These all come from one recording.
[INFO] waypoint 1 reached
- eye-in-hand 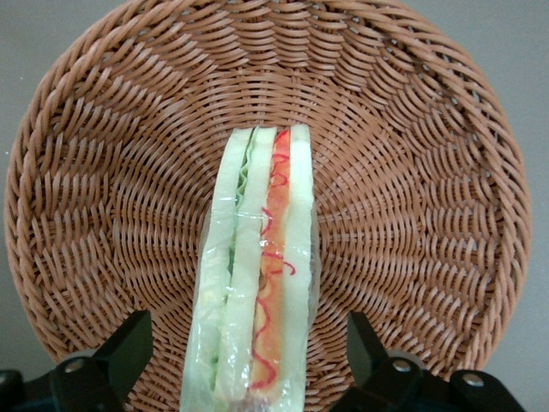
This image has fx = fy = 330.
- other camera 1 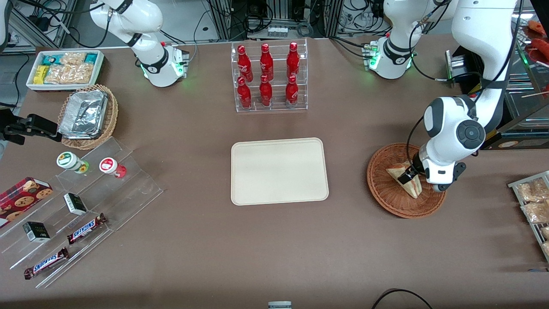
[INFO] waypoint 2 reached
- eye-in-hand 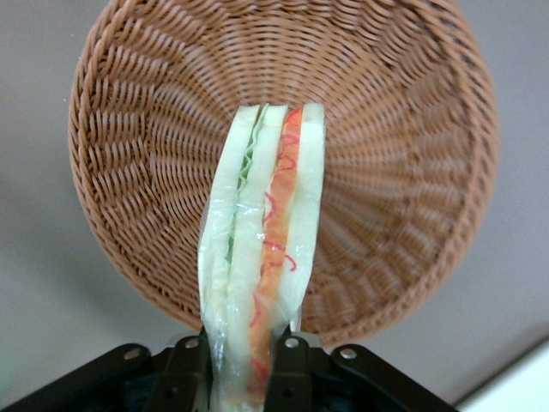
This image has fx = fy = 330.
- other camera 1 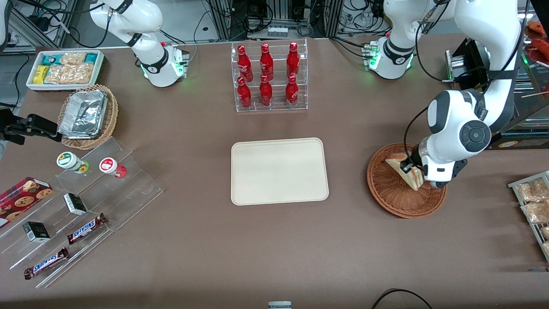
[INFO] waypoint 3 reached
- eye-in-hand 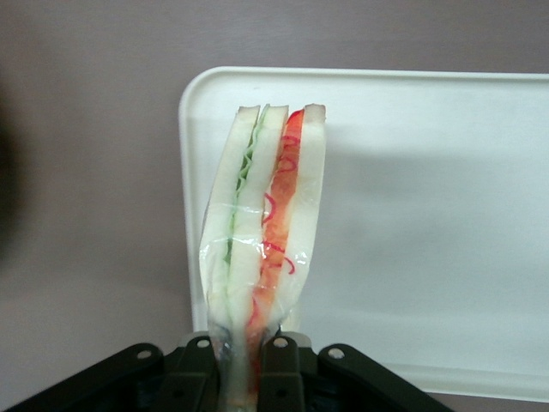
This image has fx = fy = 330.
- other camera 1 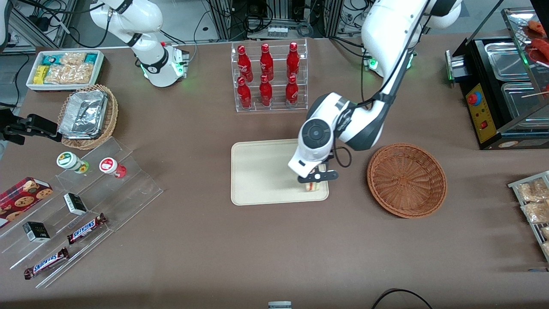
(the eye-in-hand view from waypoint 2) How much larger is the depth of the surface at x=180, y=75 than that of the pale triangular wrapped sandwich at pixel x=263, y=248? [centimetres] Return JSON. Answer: {"value_cm": 11.6}
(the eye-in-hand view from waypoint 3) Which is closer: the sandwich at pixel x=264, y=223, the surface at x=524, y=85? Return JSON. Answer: {"value": "sandwich at pixel x=264, y=223"}
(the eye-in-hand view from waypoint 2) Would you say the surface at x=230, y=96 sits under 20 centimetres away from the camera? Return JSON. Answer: {"value": false}
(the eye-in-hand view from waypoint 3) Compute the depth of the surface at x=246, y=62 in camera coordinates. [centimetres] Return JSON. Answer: {"value_cm": 23.6}
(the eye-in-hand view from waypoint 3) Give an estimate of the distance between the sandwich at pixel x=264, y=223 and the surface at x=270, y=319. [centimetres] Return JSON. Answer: {"value_cm": 3.5}
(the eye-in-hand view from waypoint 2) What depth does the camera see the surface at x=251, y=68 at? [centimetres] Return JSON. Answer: {"value_cm": 24.8}
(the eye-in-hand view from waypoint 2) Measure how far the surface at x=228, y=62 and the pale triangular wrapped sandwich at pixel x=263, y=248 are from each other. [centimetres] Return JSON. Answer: {"value_cm": 16.9}
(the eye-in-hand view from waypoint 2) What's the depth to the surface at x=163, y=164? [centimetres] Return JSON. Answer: {"value_cm": 28.0}
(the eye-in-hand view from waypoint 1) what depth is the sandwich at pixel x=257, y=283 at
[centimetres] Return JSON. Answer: {"value_cm": 14.3}
